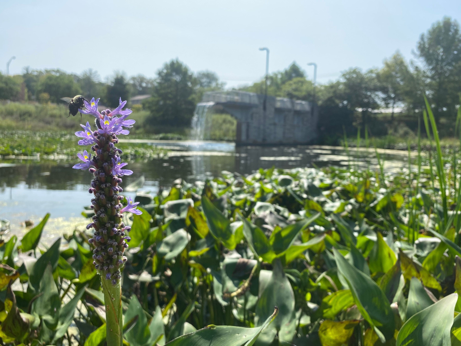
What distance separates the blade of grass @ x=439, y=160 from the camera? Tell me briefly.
The camera sees the blade of grass @ x=439, y=160 at a depth of 1.464 m.
